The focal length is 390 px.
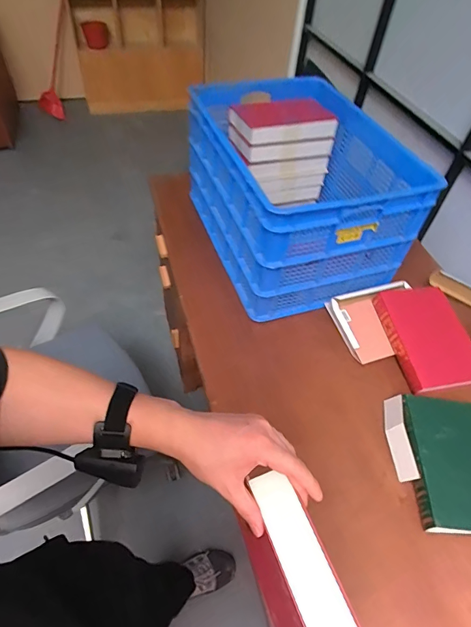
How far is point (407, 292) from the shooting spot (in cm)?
106.5

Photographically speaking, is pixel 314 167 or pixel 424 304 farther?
pixel 314 167

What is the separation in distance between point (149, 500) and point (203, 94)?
148.7 cm

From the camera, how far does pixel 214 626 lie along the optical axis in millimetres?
1313

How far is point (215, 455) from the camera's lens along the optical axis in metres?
0.399

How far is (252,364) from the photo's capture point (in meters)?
1.026

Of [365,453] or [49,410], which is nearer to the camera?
[49,410]

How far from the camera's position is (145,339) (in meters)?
2.480

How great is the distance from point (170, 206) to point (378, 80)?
3.170 ft

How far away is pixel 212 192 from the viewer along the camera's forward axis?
1227 millimetres

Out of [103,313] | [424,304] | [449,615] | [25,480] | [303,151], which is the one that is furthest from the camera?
[103,313]

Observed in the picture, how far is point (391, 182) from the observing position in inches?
40.58

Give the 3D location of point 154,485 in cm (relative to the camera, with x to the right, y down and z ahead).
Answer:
(-33.2, 70.9, 159.3)

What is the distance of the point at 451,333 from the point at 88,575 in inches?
38.00

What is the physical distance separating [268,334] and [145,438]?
674 mm

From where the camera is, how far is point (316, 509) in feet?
2.628

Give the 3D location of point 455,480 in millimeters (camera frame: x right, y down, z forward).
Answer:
(432, 329, 759)

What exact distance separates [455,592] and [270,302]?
67.9cm

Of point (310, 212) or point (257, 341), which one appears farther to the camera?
point (257, 341)

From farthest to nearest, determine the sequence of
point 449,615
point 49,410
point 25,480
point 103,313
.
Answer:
point 103,313
point 25,480
point 449,615
point 49,410

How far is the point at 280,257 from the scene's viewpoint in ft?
2.842

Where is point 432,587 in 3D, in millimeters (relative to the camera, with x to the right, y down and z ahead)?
(352, 491, 690)

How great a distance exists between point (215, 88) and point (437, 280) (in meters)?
0.854
